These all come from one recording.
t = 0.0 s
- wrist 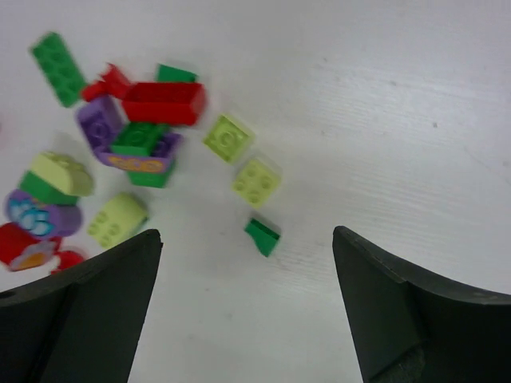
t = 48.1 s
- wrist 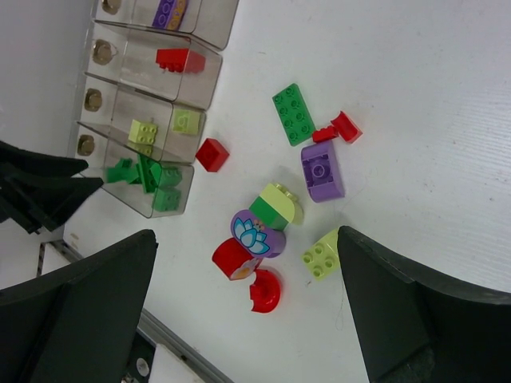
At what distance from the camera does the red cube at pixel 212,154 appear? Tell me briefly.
The red cube at pixel 212,154 appears at a camera distance of 404 mm.

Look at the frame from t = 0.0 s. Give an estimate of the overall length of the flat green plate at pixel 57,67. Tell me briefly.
End to end, the flat green plate at pixel 57,67 spans about 67 mm.

